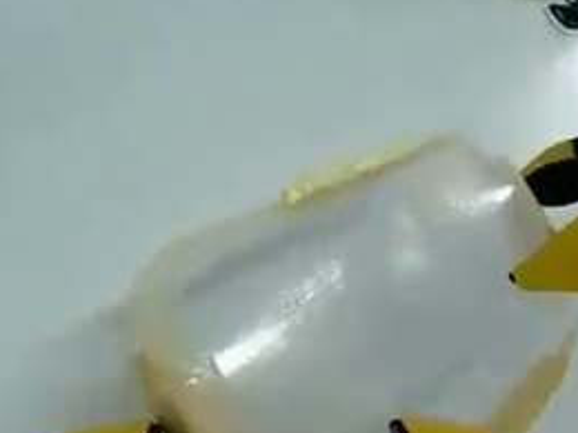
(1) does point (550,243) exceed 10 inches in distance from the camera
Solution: No.
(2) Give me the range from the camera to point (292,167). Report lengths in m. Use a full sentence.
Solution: The camera sees point (292,167) at a depth of 0.247 metres.
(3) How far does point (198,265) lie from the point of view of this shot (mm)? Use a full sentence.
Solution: Relative to the camera, point (198,265) sits at a depth of 199 millimetres.
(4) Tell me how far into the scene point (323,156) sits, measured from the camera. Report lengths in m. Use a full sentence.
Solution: Looking through the camera, point (323,156) is about 0.258 metres away.
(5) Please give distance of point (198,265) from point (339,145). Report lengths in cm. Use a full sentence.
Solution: The Euclidean distance from point (198,265) to point (339,145) measures 11.3 centimetres.
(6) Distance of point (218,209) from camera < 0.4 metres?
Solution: Yes.
